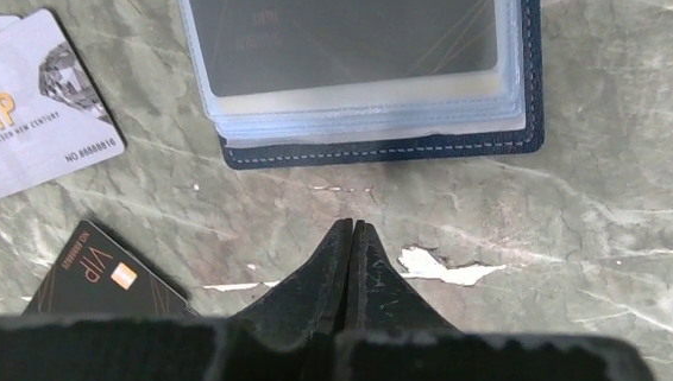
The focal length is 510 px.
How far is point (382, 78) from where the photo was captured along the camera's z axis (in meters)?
0.142

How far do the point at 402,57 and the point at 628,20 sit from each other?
0.061m

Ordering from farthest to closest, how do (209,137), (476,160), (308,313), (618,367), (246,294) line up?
1. (246,294)
2. (209,137)
3. (476,160)
4. (308,313)
5. (618,367)

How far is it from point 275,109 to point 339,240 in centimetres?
5.3

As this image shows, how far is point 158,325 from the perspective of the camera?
36 millimetres

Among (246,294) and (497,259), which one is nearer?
(497,259)

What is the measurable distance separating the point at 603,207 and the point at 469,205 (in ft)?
0.134

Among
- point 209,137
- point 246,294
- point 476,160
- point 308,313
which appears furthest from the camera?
point 246,294

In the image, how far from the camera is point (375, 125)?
15.2 centimetres

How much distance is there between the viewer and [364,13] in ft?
0.444

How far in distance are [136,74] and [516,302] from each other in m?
0.152

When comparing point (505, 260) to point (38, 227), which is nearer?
point (505, 260)

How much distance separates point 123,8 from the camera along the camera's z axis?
0.171 meters

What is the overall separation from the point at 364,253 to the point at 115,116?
0.121 metres

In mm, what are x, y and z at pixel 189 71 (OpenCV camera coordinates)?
(-48, -40, 173)

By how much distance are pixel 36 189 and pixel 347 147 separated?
0.136 m

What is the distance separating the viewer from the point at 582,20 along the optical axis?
5.19 inches

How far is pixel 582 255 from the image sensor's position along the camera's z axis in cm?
16.0

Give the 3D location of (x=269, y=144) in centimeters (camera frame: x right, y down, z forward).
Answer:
(-2.2, -1.5, 17.1)

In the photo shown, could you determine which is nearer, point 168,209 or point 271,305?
point 271,305

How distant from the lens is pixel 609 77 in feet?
0.445

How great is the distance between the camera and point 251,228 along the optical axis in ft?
0.633

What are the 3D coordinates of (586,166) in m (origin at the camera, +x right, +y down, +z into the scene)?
(0.075, -0.007, 0.148)
